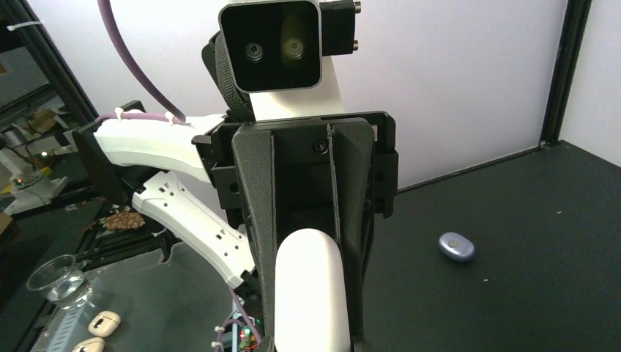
What's the camera depth reading for the point at (521, 271) in mm? 522 millimetres.
What's the camera depth reading for the point at (482, 148) in mm? 832 millimetres.
What's the camera depth reading for the point at (487, 59) in mm? 704 millimetres.
What's the camera depth reading for the point at (453, 191) in mm? 721 millimetres.
